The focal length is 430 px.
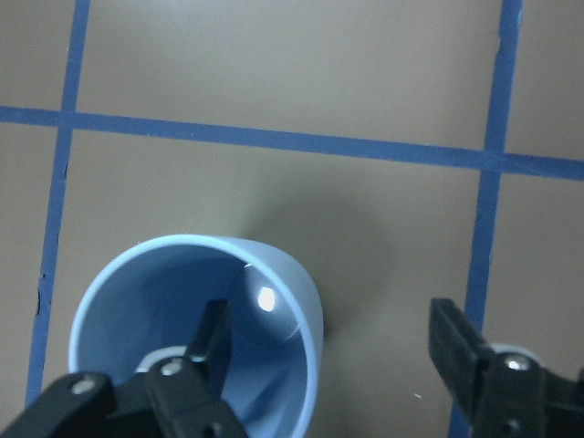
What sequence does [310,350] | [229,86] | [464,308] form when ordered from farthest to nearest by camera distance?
[229,86]
[464,308]
[310,350]

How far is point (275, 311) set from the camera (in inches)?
8.98

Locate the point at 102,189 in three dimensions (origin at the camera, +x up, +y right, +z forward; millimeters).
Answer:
(16, -114, 247)

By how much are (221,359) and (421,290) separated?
0.405 feet

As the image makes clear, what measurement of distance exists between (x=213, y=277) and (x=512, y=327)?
15.1 centimetres

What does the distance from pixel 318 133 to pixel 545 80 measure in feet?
0.38

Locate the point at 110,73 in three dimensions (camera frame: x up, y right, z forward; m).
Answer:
(0.084, -0.110, 0.248)

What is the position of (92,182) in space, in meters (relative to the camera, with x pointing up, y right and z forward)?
(0.020, -0.120, 0.248)

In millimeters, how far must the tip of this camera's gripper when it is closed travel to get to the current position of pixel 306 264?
70

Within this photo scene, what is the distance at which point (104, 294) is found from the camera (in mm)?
138

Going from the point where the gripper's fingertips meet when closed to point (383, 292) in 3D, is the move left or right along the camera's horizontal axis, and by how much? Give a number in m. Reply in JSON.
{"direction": "right", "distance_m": 0.032}

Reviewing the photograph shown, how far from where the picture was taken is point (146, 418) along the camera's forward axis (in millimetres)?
91

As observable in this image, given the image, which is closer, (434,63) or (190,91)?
(434,63)

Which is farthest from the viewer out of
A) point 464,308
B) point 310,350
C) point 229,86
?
point 229,86

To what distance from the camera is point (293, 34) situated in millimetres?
231

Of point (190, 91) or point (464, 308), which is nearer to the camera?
point (464, 308)

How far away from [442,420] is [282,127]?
173 millimetres

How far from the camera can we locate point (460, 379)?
12.1 cm

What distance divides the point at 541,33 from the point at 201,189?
0.632ft

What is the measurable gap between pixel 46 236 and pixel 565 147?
288 mm

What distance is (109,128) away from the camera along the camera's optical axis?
247 millimetres

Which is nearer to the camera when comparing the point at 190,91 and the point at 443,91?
the point at 443,91

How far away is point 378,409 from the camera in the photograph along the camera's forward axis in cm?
22.1

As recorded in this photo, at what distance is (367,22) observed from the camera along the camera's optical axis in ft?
0.74

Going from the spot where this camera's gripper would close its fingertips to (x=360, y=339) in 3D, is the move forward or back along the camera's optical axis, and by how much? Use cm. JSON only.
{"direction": "forward", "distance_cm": 6.4}

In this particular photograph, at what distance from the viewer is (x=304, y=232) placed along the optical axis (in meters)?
0.23

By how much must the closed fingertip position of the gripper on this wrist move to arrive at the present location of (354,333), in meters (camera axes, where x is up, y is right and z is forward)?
(-0.022, 0.017, 0.064)
